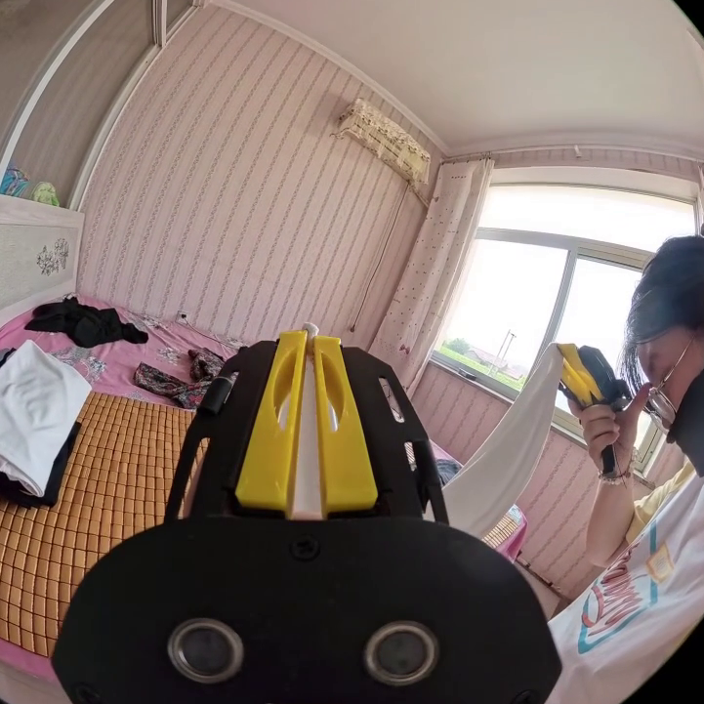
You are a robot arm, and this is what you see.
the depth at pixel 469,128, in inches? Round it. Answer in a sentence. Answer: The distance from the camera to pixel 469,128 is 85 inches.
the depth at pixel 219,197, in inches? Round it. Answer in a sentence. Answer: The distance from the camera to pixel 219,197 is 71 inches.
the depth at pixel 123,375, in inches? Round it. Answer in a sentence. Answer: The distance from the camera to pixel 123,375 is 41 inches.
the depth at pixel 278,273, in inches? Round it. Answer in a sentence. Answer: The distance from the camera to pixel 278,273 is 91 inches.
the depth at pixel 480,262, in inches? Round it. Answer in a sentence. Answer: The distance from the camera to pixel 480,262 is 105 inches.
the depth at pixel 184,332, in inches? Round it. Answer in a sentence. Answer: The distance from the camera to pixel 184,332 is 73 inches.
